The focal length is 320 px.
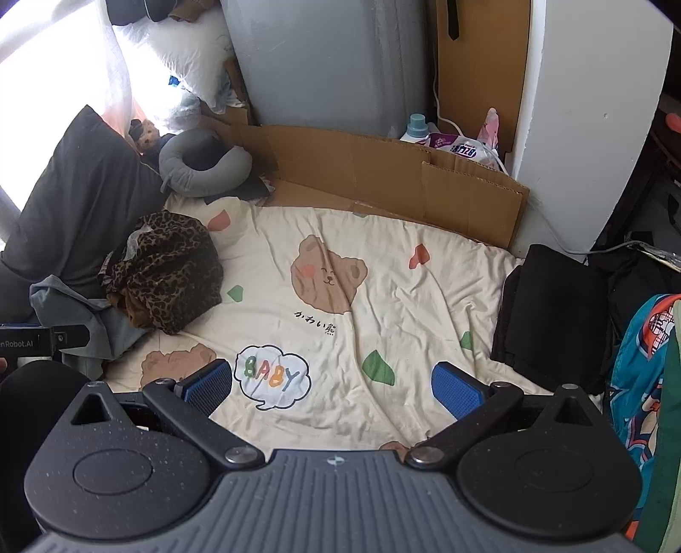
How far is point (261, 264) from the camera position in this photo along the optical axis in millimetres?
792

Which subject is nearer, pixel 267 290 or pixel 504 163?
pixel 267 290

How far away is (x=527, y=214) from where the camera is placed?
1.987 ft

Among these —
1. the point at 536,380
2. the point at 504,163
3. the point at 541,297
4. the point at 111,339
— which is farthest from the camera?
the point at 504,163

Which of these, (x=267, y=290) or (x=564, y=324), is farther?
(x=267, y=290)

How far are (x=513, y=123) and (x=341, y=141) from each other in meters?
0.508

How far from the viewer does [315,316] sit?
0.690m

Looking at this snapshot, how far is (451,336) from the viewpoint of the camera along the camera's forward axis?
2.000 feet

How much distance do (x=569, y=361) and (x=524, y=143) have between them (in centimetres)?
44.4

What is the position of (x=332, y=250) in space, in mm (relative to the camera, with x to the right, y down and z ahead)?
(-14, -98, 783)

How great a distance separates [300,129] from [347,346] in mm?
585

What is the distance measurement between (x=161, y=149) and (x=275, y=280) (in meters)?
0.615

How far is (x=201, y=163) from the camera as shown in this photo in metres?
0.872

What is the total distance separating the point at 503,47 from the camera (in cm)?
54.9

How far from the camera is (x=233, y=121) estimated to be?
84.8 centimetres

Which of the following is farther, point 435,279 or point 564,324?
point 435,279

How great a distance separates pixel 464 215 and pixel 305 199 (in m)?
0.473

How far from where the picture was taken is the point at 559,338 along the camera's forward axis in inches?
20.87

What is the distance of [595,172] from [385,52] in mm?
513

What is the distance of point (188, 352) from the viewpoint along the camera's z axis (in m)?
0.687

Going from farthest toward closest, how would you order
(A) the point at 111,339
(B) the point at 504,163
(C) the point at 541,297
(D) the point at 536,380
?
(B) the point at 504,163, (A) the point at 111,339, (C) the point at 541,297, (D) the point at 536,380

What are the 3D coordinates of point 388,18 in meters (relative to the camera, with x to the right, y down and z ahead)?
(0.112, -0.599, 0.505)

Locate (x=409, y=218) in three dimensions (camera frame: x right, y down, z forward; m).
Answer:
(0.190, -0.193, 0.823)
